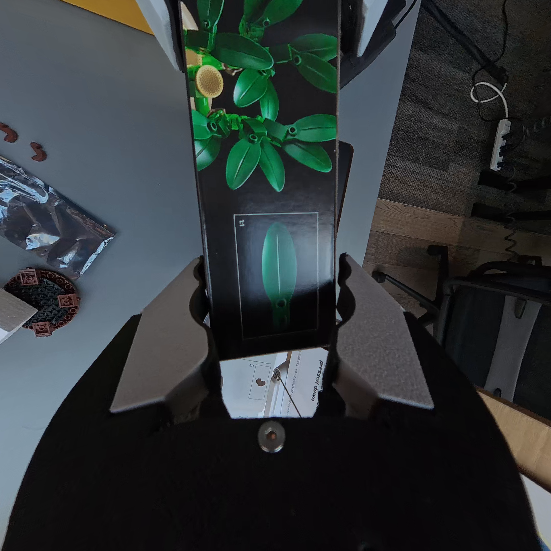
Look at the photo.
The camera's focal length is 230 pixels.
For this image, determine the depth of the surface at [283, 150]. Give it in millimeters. Its depth is about 94 millimeters.
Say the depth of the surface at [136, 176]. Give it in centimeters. Estimated at 30.5 centimeters.
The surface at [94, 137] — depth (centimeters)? 28.7 centimeters from the camera.
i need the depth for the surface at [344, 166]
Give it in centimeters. Looks like 37.3 centimeters.
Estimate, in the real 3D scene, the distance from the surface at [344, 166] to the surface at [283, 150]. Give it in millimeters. Approximately 324 millimeters.
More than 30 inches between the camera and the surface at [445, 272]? yes
